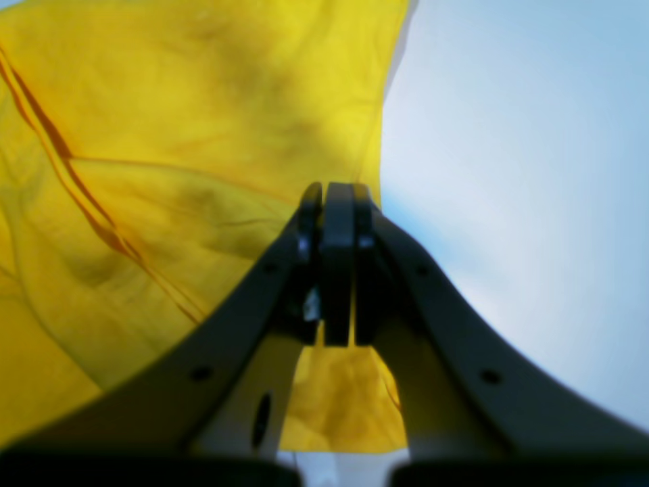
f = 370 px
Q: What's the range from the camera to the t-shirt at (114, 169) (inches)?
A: 7 inches.
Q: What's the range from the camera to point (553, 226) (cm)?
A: Somewhere near 17 centimeters.
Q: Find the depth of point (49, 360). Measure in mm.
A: Roughly 202 millimeters.
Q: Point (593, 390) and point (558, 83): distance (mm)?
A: Somewhere around 147 millimeters.
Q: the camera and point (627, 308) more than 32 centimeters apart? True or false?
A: false
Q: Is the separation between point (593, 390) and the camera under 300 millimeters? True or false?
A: true
